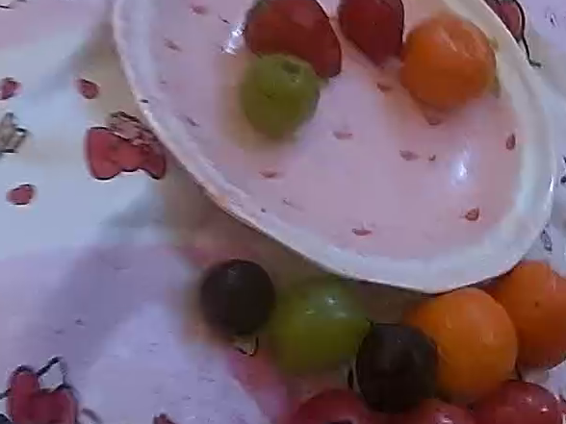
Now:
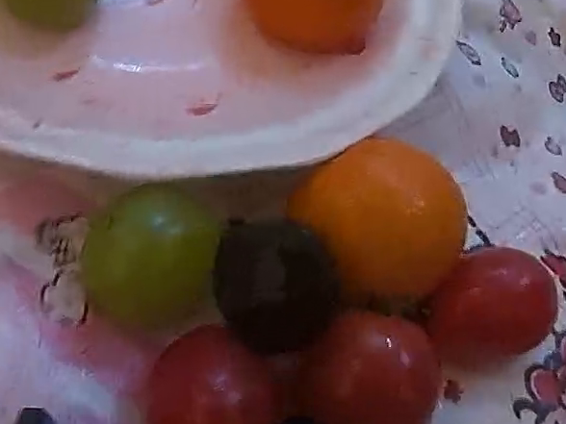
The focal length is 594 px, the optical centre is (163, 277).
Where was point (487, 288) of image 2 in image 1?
[518, 408]
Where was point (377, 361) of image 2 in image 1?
out of view
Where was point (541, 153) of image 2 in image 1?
out of view
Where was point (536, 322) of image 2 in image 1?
out of view
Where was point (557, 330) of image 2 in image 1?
out of view
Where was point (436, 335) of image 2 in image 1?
out of view
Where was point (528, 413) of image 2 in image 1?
out of view
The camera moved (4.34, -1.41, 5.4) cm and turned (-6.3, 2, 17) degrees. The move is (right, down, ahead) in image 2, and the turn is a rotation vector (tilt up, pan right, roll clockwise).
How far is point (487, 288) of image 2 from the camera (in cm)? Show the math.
Match in image 1: (518, 408)
Lens distortion: too large to triangulate
Depth by eye ≈ 12.3 cm
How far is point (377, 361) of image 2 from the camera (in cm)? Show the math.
Match in image 1: out of view, so can't triangulate
Depth by eye ≈ 11.1 cm
